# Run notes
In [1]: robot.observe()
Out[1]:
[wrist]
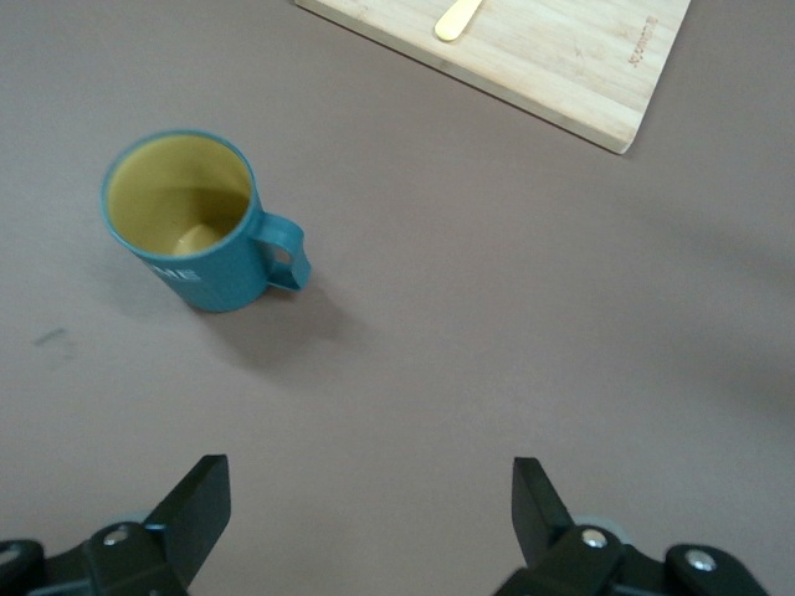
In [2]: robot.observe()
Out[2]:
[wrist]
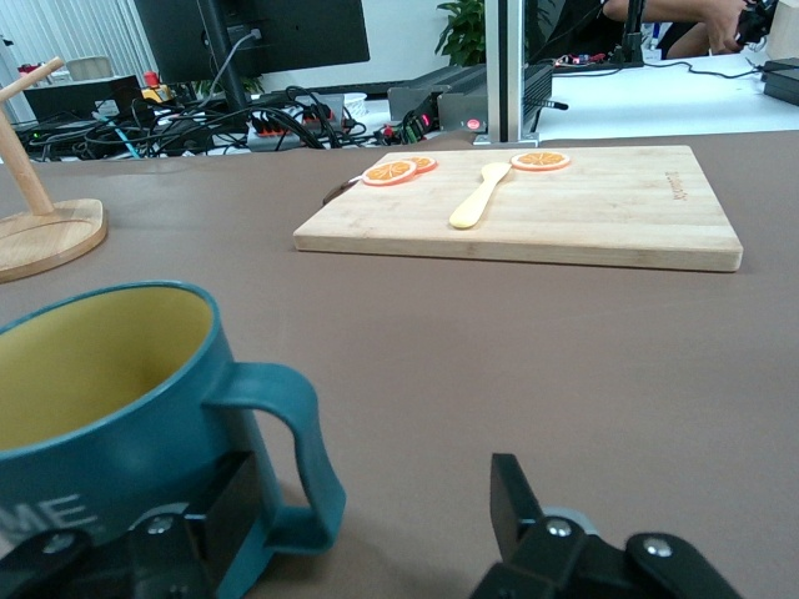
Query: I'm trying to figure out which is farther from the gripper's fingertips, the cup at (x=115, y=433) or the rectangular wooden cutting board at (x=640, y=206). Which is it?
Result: rectangular wooden cutting board
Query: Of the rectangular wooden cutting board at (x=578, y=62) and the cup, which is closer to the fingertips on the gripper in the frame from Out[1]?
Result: cup
